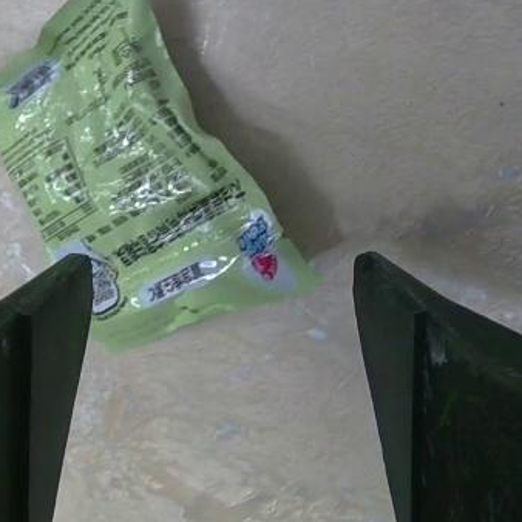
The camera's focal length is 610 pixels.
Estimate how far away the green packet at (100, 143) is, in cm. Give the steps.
Actual size: about 9.6 cm
Edge pixels: (38, 37), (203, 318)
Size in the image = sqrt((203 - 38)^2 + (318 - 37)^2) = 326 px
Depth = focal length * actual size / size in the image = 610 * 9.6 / 326 = 18.0 cm
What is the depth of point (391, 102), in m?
0.155
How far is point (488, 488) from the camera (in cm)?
7.4
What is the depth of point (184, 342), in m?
0.200
